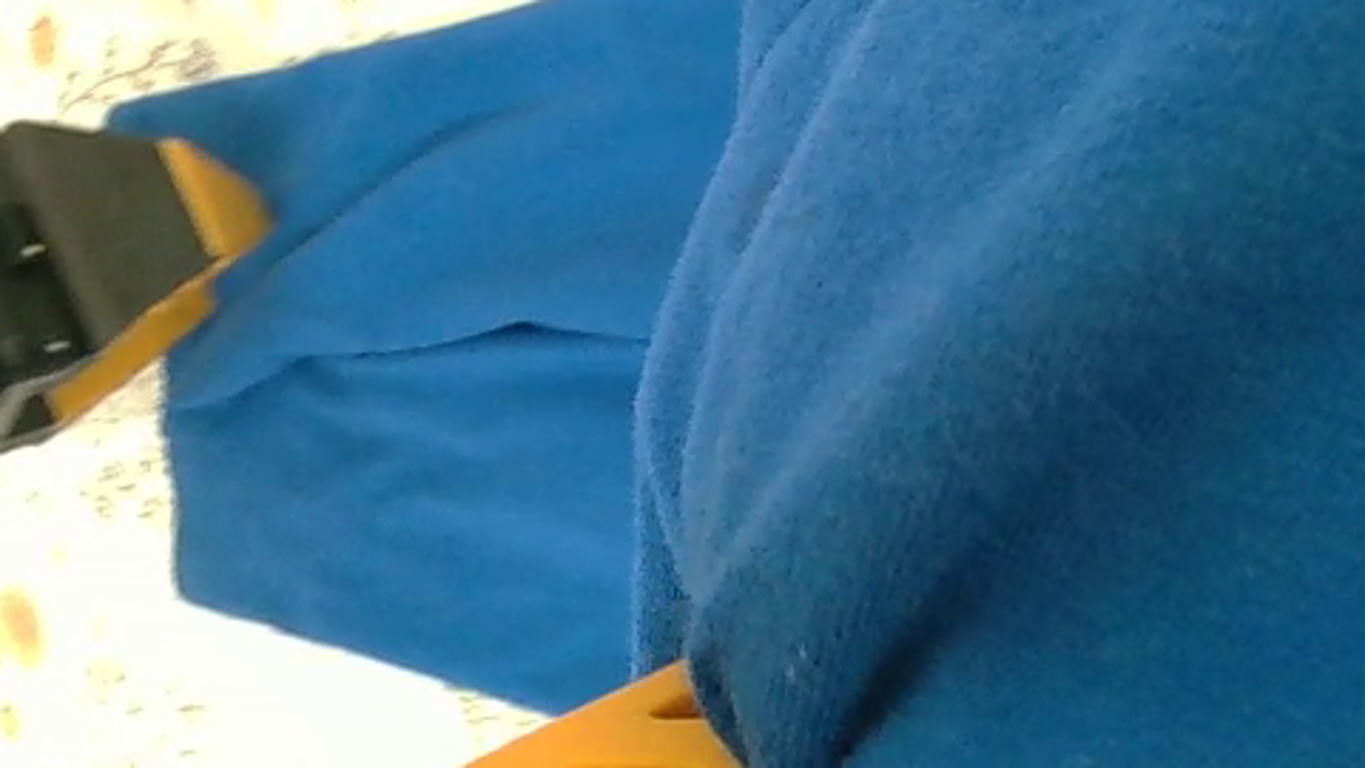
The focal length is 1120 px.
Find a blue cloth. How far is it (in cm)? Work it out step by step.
Position in the image: (399, 416)
Opposite edges: (430, 35), (522, 700)
Apparent size = sqrt((522 - 430)^2 + (700 - 35)^2) = 671 px
True size ≈ 19.3 cm
Distance from the camera = focal length * true size / apparent size = 1120 * 19.3 / 671 = 32.2 cm
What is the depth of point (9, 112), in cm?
43.2
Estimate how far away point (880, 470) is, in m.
0.06
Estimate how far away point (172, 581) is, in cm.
41.0
